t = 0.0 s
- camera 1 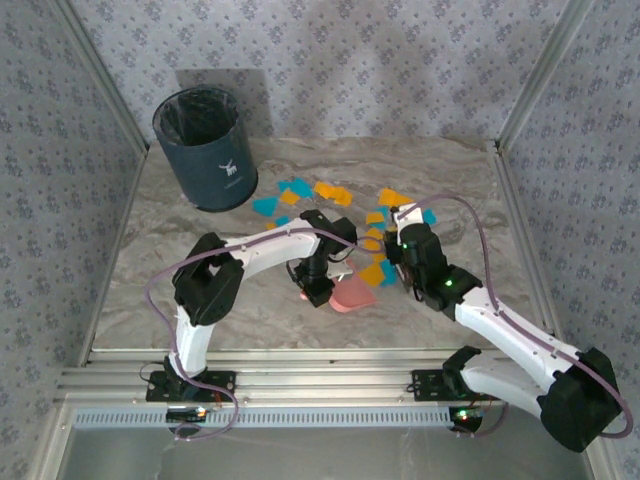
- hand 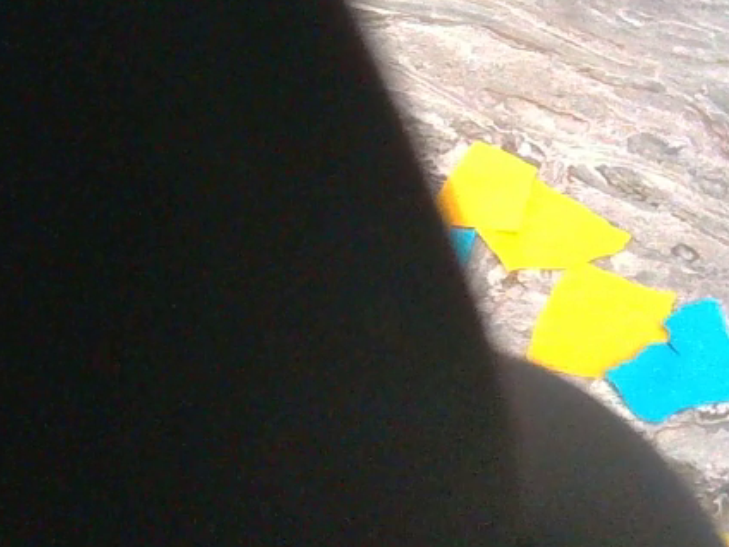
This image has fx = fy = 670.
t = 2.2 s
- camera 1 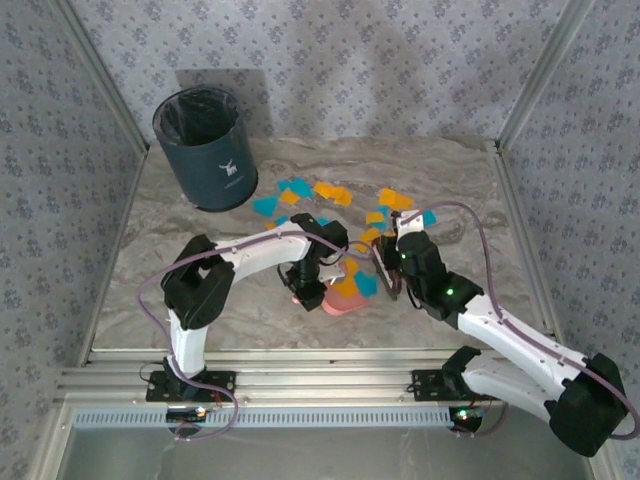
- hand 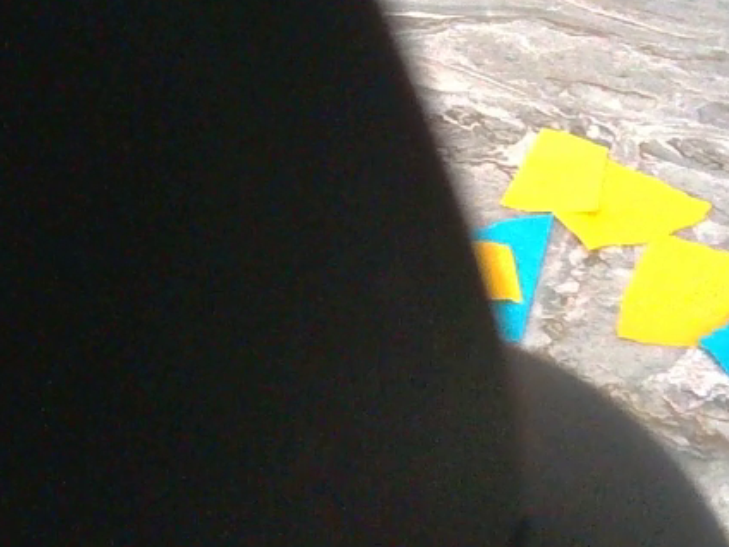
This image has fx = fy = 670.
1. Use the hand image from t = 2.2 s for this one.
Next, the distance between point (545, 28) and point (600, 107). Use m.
0.085 metres.
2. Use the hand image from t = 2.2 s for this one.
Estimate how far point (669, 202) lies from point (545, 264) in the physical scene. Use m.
0.080 metres.
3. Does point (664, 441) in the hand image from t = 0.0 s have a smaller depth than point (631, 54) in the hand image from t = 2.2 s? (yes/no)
Yes.
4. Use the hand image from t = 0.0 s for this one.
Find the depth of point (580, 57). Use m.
0.432 metres.
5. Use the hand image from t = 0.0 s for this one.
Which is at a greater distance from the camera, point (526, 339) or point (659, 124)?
Point (659, 124).
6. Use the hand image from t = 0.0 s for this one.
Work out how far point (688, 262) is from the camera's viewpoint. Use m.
0.344 metres.
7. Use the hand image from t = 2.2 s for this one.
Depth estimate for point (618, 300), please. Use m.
0.317 metres.
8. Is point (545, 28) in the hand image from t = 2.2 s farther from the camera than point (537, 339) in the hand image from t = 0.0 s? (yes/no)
Yes.
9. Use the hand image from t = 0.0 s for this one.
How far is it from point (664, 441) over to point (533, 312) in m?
0.080 metres.
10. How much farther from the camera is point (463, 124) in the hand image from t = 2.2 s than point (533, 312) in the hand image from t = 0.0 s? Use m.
0.072 metres.
